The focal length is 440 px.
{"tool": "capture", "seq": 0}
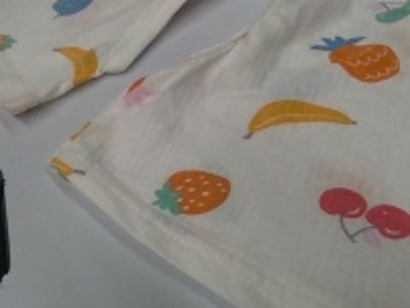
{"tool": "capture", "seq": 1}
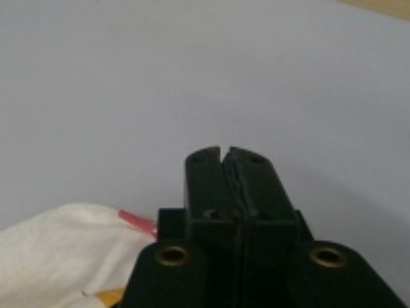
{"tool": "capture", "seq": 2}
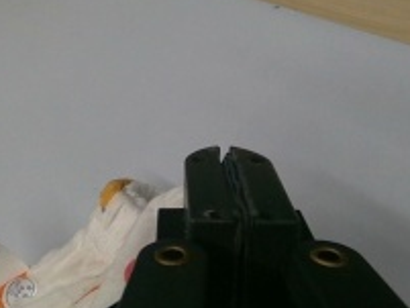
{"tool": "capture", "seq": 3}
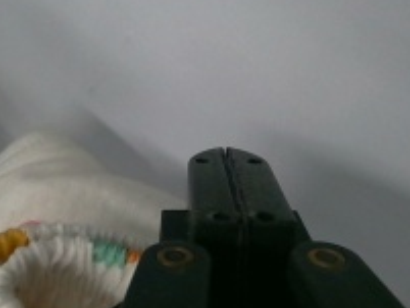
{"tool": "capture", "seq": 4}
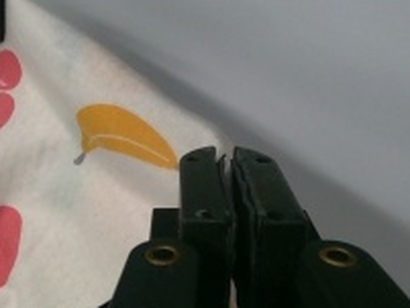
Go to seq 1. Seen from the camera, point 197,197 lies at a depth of 8.9 cm.
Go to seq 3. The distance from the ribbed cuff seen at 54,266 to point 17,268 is 0.7 cm.
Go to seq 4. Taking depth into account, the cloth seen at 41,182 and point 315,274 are 10.6 cm apart.
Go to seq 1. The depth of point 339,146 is 18.5 cm.
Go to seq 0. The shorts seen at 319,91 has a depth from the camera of 20.7 cm.
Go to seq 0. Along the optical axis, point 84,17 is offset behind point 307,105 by 7.2 cm.
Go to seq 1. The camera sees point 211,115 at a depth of 20.9 cm.
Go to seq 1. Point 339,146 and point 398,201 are 3.2 cm apart.
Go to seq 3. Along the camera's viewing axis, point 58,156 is 12.2 cm out.
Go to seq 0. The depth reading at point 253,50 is 22.0 cm.
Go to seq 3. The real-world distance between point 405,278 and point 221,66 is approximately 7.5 cm.
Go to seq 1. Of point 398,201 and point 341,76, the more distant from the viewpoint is point 341,76.
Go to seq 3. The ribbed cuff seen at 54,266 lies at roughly 8.4 cm from the camera.
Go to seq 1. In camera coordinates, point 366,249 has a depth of 16.1 cm.
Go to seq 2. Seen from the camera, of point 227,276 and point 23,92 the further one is point 23,92.
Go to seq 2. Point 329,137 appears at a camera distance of 17.3 cm.
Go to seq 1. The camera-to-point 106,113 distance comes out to 22.7 cm.
